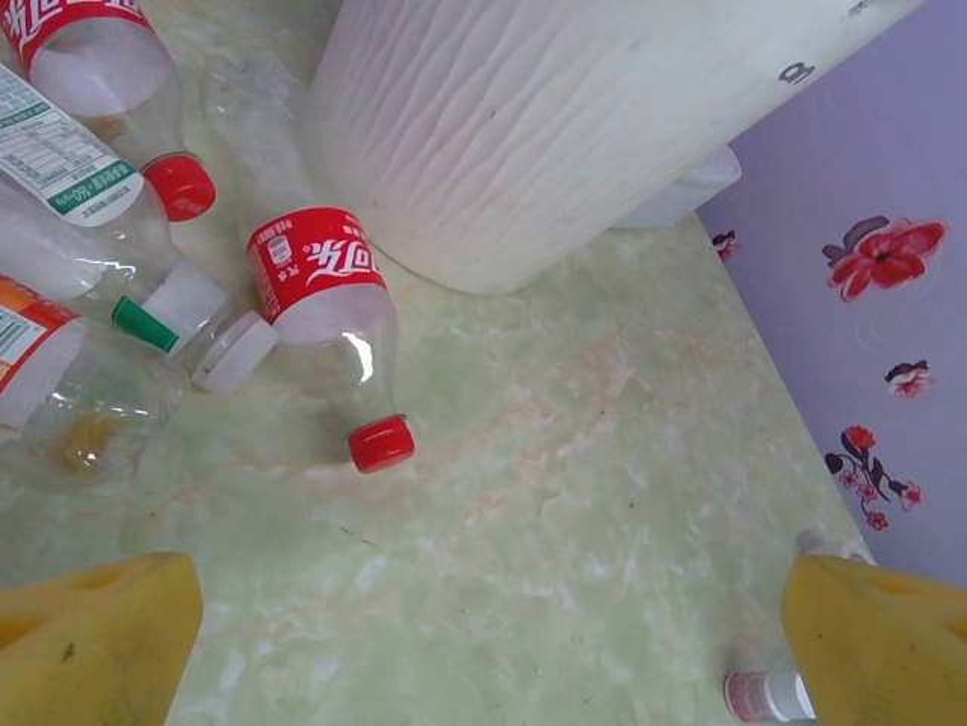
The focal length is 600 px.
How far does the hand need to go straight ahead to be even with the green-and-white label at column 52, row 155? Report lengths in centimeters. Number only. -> 16.7
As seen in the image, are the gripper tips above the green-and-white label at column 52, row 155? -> no
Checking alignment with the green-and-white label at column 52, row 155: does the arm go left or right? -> left
